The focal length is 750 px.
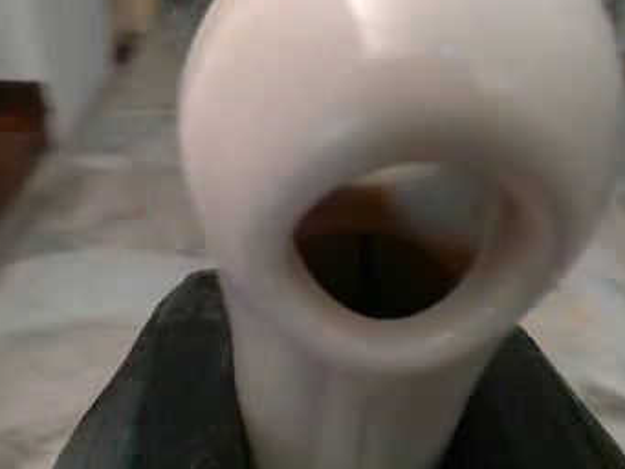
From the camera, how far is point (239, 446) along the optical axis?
0.063 meters

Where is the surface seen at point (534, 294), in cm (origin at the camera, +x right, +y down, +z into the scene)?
(1.9, 0.5, 6.5)

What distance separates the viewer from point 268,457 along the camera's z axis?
6.5 cm

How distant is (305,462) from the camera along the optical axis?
0.215ft

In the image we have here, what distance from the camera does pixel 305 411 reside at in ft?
0.200

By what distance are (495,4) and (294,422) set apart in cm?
3.8

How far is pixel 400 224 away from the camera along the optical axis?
65mm

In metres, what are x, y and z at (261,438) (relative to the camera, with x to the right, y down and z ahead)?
(-0.004, 0.018, 0.064)

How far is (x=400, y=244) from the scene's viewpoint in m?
0.064

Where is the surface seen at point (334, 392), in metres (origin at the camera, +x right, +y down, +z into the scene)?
(0.002, 0.013, 0.059)

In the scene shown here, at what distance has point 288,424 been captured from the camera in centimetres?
6.2

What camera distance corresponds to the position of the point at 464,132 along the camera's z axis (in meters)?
0.063

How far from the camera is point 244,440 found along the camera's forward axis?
0.210 ft
